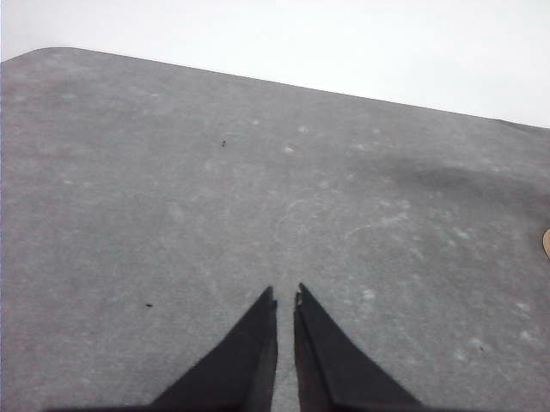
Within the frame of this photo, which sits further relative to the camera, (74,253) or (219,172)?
(219,172)

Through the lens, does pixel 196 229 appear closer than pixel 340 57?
Yes

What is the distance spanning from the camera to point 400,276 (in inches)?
12.29

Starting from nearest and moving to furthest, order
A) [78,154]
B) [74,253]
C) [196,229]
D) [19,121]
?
[74,253]
[196,229]
[78,154]
[19,121]

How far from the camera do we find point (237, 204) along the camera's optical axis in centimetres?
35.9

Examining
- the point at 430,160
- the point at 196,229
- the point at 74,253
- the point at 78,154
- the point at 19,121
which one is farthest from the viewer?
the point at 430,160

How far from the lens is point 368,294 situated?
28.9 centimetres

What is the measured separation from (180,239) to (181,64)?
479 mm

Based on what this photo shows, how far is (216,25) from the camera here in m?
0.651

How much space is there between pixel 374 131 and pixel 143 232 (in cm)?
38.2

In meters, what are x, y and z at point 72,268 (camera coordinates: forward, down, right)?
(0.264, 0.042, -0.144)

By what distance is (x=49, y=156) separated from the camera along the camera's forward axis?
37.4cm

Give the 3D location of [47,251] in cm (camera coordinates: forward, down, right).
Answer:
(27.3, 3.2, -16.6)

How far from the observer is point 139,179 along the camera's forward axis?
368mm

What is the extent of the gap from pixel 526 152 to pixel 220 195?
1.623 feet

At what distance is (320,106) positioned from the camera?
63.0 cm

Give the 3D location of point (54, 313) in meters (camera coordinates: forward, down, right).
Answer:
(0.232, 0.064, -0.137)

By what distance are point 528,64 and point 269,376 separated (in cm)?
76.6

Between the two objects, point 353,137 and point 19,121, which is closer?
point 19,121

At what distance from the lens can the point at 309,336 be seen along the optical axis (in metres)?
0.092

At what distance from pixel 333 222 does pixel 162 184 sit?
164mm

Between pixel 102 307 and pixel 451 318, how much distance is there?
9.30 inches

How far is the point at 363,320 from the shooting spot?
10.53 inches
